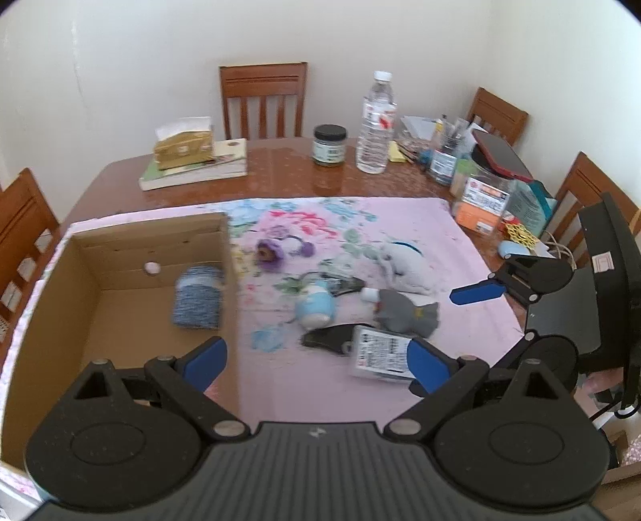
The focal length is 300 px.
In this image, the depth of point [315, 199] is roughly 0.525m.
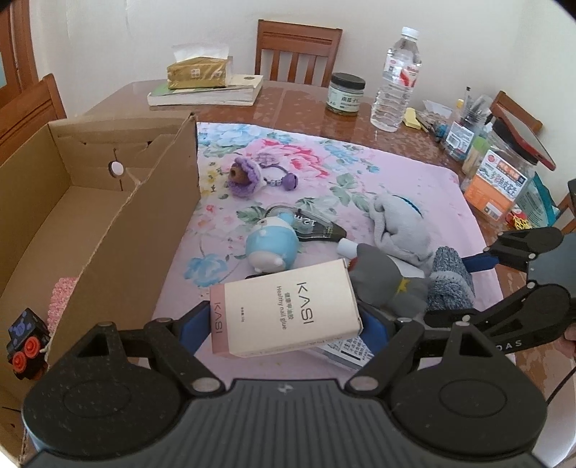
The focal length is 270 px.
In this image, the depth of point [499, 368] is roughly 0.053m.
